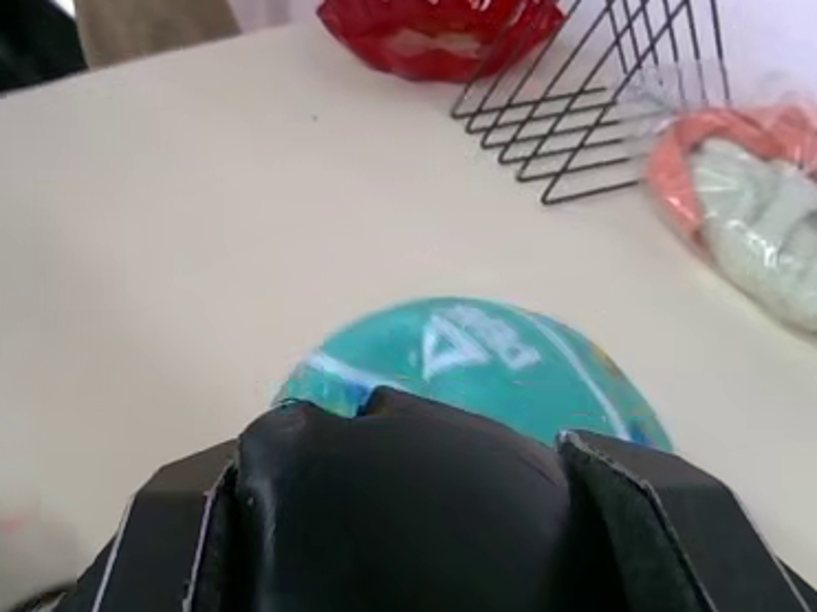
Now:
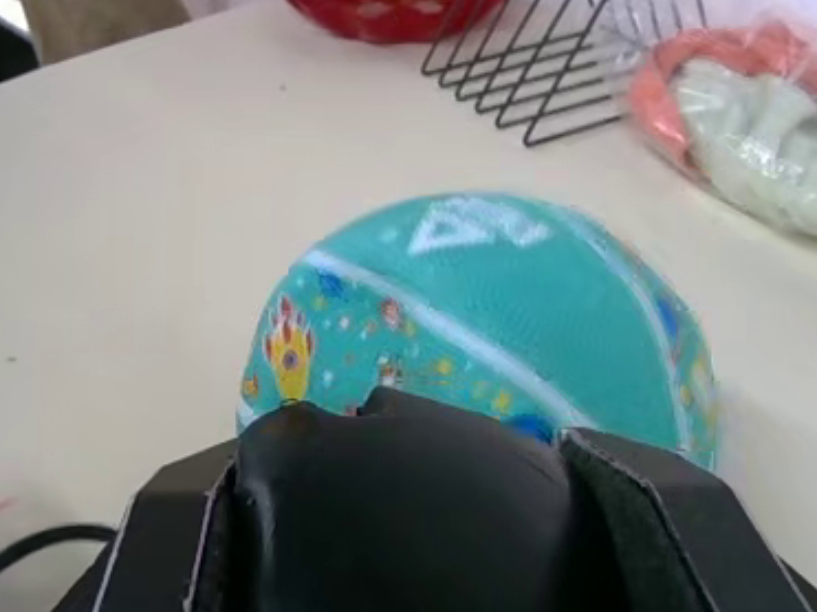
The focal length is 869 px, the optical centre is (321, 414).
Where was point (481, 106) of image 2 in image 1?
[505, 157]
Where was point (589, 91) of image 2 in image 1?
[614, 150]
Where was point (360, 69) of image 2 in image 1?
[393, 107]
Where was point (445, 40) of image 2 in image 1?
[479, 82]
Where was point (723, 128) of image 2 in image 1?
[733, 213]
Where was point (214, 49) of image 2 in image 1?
[253, 71]
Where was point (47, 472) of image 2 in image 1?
[64, 497]
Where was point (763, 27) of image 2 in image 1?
[783, 112]
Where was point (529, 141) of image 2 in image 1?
[547, 200]
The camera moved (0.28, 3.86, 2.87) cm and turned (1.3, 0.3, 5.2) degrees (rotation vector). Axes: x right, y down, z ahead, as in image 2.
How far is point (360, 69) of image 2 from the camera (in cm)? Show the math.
Match in image 1: (393, 107)
Lens distortion: small
Corrected for the turn = (393, 107) rotated by (-1.3, -0.3, -5.2) degrees = (361, 124)
Shift in y = 124 - 69 = 55 px
Pixels from centre = 124 - 414 = -290 px
Depth = (focal length * move down - pixels from centre * move ahead) / shift = (869 * 3.86 - (-290) * 2.87) / 55 = (3354.34 - (-832.3)) / 55 = 4186.64 / 55 = 76.1 cm
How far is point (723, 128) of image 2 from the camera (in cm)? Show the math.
Match in image 1: (733, 213)
Lens distortion: small
Corrected for the turn = (733, 213) rotated by (-1.3, -0.3, -5.2) degrees = (706, 198)
Shift in y = 198 - 128 = 70 px
Pixels from centre = 198 - 414 = -216 px
Depth = (focal length * move down - pixels from centre * move ahead) / shift = (869 * 3.86 - (-216) * 2.87) / 70 = (3354.34 - (-619.92)) / 70 = 3974.26 / 70 = 56.8 cm
